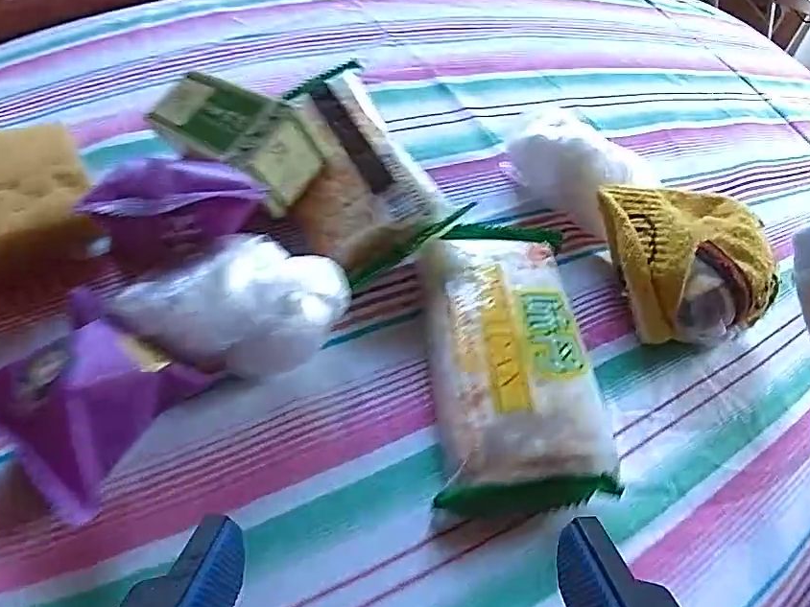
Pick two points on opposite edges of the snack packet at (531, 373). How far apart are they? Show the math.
Real span ≈ 5.0 cm
Opposite edges: (431, 382), (591, 368)
Apparent span = √((591 − 431)² + (382 − 368)²) = 161 px
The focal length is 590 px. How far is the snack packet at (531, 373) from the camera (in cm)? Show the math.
Distance from the camera = focal length × real span / apparent span = 590 × 5.0 / 161 = 18.3 cm
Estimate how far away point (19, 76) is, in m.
0.243
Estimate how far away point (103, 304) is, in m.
0.150
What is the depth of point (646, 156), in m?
0.293
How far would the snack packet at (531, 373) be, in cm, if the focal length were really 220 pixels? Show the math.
Distance from the camera = focal length × real span / apparent span = 220 × 5.0 / 161 = 6.8 cm
